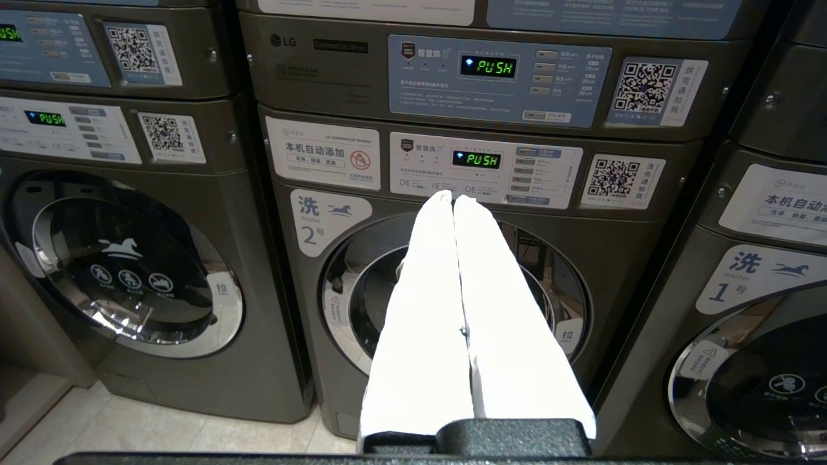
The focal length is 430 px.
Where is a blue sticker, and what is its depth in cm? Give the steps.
Pixel: (638, 18)
Opposite edges: (487, 20), (734, 20)
Span in the image = 734 - 487 = 247 px
True span ≈ 28.3 cm
Distance = focal length * true span / span in the image = 430 * 28.3 / 247 = 49.3 cm
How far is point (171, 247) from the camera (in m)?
0.879
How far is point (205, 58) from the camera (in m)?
0.639
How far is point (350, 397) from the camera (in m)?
1.069
